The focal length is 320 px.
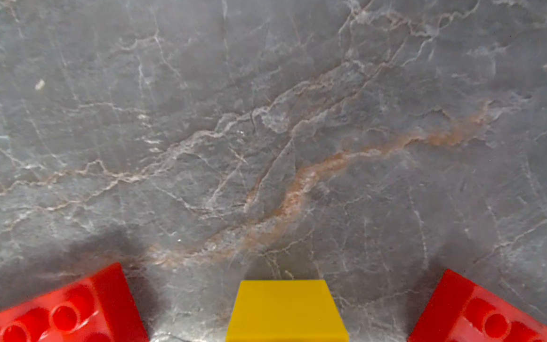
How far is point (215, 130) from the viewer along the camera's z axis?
0.119 metres

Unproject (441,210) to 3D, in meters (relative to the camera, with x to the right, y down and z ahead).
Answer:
(0.065, 0.014, 0.118)

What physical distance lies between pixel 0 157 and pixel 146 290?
6.9cm

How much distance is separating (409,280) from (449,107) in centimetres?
6.3

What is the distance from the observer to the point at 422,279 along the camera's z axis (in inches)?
4.64

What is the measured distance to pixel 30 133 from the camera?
119 millimetres

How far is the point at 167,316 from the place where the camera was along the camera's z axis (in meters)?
0.118

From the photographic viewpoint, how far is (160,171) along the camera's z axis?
0.119 m

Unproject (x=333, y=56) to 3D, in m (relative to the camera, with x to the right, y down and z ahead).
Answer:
(0.022, -0.039, 0.119)

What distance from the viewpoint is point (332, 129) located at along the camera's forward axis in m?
0.119

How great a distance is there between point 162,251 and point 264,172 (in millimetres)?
47

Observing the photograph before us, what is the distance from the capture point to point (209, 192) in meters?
0.119

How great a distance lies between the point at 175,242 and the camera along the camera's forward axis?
118 millimetres

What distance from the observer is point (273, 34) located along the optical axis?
12.0 centimetres

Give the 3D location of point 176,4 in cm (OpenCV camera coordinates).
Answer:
(-3.5, -5.5, 12.0)

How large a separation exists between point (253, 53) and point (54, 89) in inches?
2.86

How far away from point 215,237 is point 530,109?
0.128 m
